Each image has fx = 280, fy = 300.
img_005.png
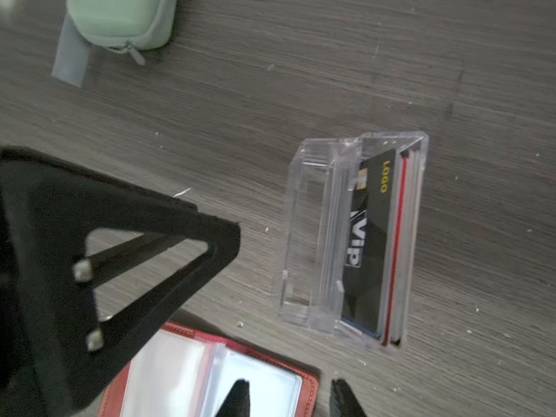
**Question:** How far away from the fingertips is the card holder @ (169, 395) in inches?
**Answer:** That's about 6.4in.

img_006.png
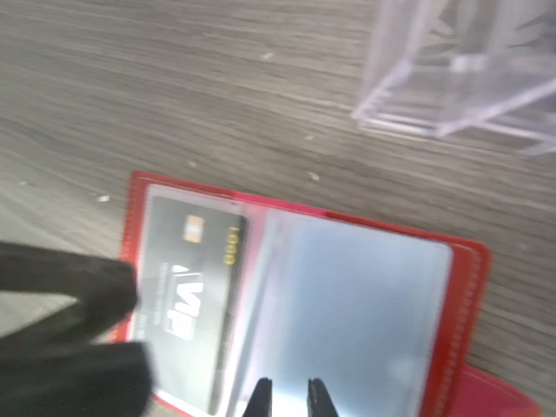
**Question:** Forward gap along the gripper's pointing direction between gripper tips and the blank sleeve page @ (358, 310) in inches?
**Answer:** 0.8in.

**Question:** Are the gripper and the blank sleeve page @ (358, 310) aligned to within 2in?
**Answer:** yes

